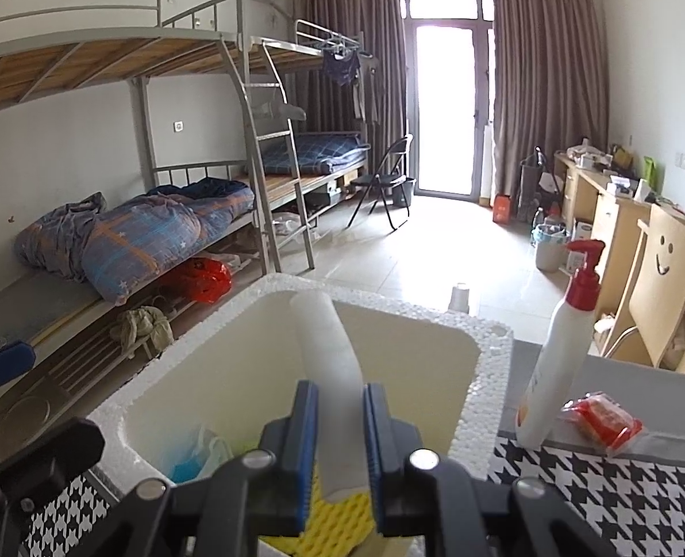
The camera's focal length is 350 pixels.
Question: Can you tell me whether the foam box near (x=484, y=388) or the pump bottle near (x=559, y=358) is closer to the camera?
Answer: foam box

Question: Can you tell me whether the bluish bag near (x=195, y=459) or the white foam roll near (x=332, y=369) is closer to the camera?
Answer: white foam roll

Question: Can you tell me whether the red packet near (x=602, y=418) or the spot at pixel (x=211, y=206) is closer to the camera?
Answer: red packet near (x=602, y=418)

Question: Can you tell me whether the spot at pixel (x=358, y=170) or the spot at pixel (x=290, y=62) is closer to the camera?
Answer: spot at pixel (x=290, y=62)

